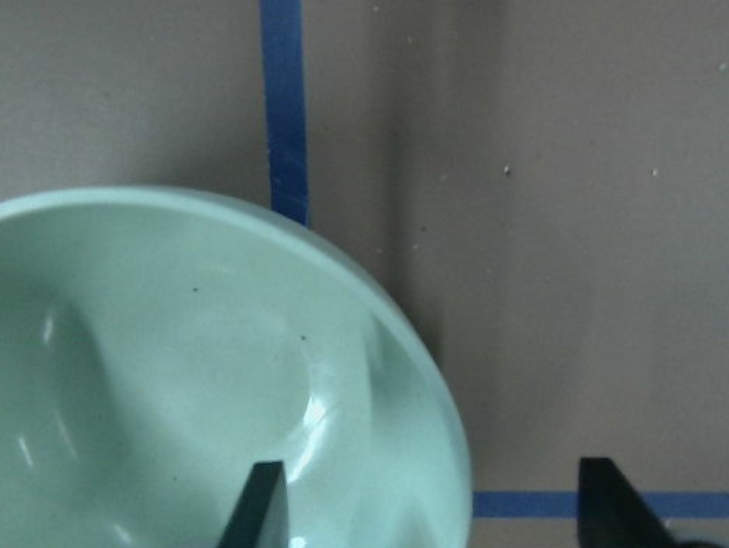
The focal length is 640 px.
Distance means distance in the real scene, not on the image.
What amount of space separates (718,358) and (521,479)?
2.66 inches

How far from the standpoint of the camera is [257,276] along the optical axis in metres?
0.173

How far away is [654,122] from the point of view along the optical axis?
0.157 meters

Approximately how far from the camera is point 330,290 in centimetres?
16.9

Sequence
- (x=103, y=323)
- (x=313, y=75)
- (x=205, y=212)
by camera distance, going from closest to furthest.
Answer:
(x=205, y=212) < (x=313, y=75) < (x=103, y=323)

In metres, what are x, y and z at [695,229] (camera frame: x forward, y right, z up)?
(0.166, 0.088, 0.012)

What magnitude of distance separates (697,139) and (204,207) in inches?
4.81

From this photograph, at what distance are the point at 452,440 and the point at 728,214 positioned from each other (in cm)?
9.8

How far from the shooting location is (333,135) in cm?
16.4

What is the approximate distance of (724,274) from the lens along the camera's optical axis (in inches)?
6.70

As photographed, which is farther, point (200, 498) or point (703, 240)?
point (200, 498)

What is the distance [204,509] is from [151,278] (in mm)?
72

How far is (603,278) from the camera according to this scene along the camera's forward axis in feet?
0.566

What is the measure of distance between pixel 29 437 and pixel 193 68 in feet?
0.348

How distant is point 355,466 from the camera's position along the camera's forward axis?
182mm

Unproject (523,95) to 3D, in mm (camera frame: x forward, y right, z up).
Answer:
(157, 40, 45)

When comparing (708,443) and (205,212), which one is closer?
(205,212)

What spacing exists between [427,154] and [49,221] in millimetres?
89

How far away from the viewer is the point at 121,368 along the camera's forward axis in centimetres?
18.5

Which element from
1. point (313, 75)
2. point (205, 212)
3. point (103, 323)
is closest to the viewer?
point (205, 212)

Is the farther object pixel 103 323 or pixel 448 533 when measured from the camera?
pixel 103 323

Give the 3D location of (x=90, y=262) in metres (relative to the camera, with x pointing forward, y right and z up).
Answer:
(0.163, -0.069, 0.003)

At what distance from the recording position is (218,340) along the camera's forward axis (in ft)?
0.596
